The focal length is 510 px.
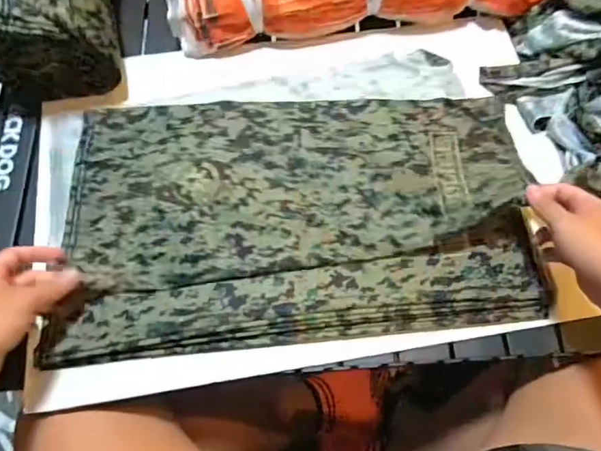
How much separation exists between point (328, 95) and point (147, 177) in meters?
0.246

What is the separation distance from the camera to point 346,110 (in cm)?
63.9

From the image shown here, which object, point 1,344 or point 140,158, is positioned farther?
point 140,158

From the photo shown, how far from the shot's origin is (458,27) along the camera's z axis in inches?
27.35

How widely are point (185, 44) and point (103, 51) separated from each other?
0.113m

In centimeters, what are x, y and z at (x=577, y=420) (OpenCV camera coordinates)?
(28.2, 19.8, 50.9)

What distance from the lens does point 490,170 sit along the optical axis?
593mm

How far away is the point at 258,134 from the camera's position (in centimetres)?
61.0

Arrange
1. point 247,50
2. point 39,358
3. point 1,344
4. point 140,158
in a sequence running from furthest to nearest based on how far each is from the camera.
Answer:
1. point 247,50
2. point 140,158
3. point 39,358
4. point 1,344

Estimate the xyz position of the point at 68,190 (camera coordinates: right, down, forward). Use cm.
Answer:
(-26.5, -4.1, 59.7)

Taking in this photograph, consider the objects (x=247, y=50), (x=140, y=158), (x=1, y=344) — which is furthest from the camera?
(x=247, y=50)

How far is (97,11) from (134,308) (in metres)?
0.350

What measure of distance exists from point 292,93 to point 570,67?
1.153 feet

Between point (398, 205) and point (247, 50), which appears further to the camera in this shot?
point (247, 50)

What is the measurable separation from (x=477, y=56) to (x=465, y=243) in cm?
28.0

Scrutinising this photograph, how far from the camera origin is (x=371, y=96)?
25.56 inches

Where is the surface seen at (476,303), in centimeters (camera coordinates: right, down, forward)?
(18.3, 8.1, 52.2)

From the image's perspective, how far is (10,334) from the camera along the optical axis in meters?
0.445

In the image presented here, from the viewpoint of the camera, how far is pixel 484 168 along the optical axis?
0.602m

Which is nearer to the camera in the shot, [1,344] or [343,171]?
[1,344]

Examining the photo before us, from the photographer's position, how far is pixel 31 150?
63.0 cm

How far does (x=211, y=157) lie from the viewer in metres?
0.599

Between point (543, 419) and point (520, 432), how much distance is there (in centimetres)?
3.2
